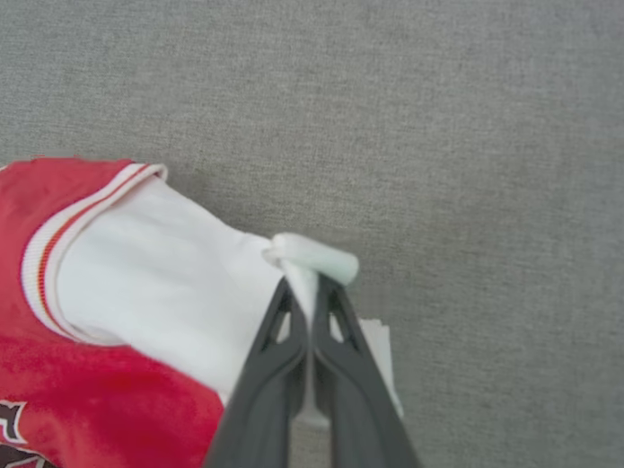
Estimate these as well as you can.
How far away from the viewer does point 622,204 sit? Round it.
0.18 m or so.
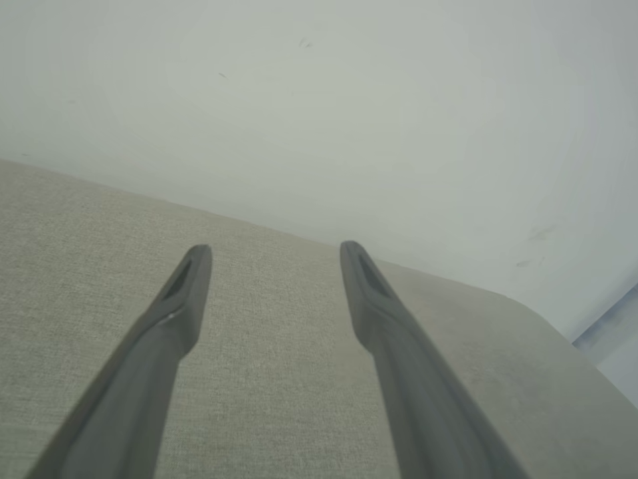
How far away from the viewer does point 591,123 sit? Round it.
0.72 m or so.
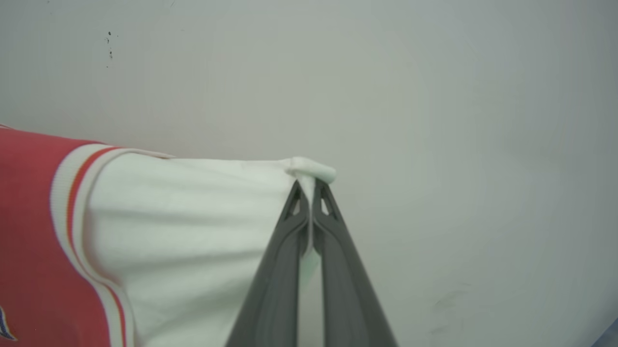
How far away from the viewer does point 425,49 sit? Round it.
0.30 m or so.
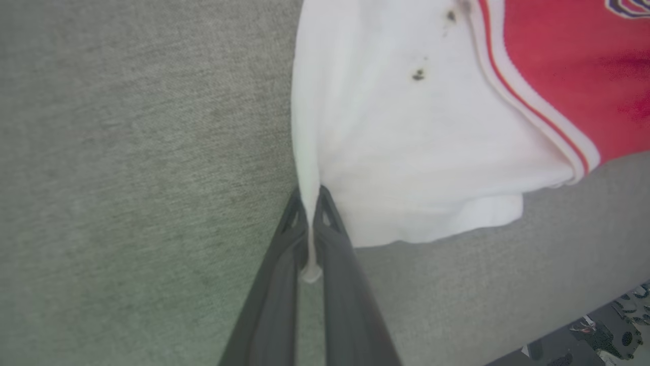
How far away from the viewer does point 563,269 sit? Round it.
0.12 m or so.
